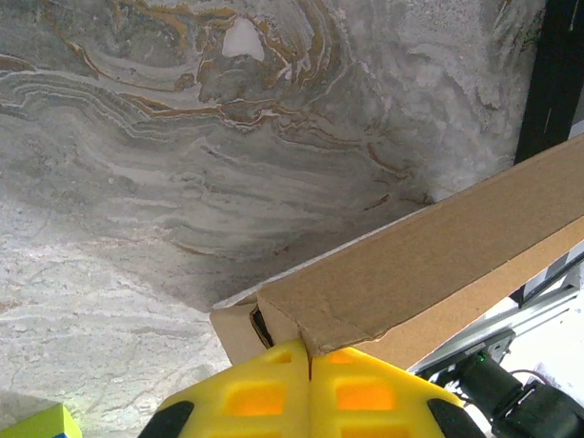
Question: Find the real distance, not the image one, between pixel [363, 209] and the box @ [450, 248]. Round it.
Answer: My estimate is 16 cm.

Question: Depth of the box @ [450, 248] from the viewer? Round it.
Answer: Depth: 11 cm.

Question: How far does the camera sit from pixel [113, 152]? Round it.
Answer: The depth is 17 cm.

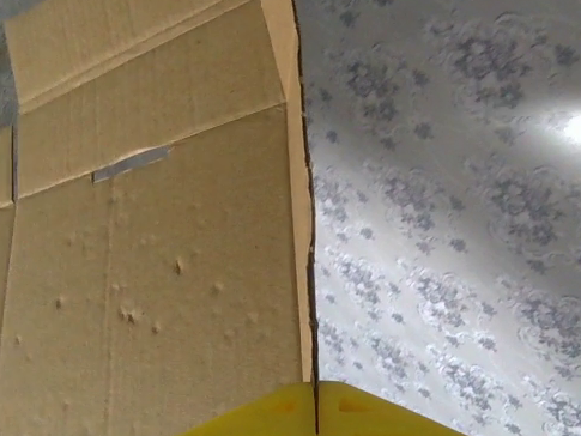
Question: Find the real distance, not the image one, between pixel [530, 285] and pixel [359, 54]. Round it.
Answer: My estimate is 19 cm.

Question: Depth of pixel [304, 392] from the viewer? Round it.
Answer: Depth: 8 cm.

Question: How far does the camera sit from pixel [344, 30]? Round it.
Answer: The depth is 32 cm.

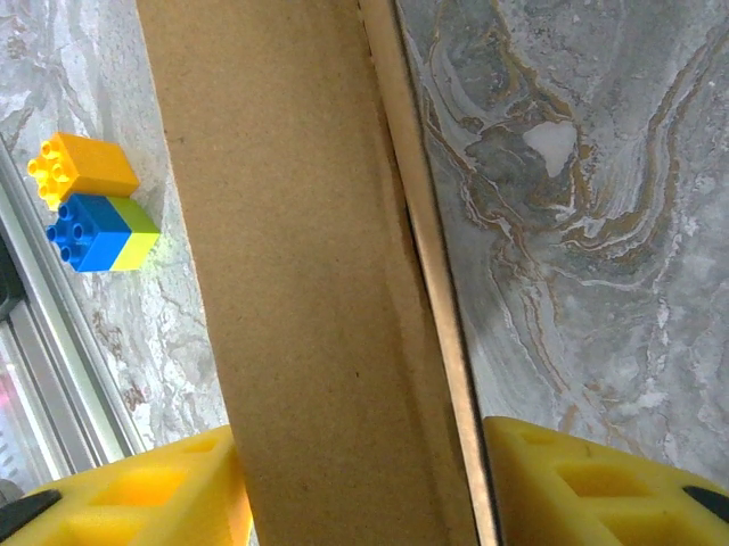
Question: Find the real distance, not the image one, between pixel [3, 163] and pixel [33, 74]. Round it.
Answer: My estimate is 7 cm.

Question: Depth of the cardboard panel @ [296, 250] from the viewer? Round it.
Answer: Depth: 7 cm.

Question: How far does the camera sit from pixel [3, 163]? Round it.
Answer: The depth is 33 cm.

